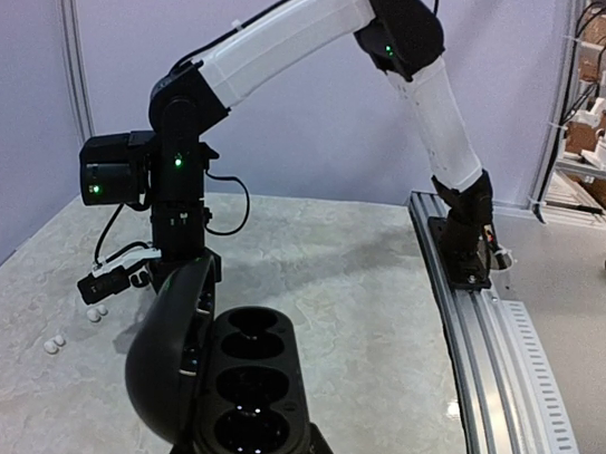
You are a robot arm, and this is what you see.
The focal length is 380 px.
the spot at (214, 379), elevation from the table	0.263 metres
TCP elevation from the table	0.238 metres
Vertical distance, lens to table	0.333 metres
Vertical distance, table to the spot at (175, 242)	0.129 metres
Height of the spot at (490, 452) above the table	0.000 metres
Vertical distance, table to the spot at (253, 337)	0.255 metres
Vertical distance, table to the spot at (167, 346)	0.281 metres
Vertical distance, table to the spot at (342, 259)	0.000 metres
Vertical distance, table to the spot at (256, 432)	0.259 metres
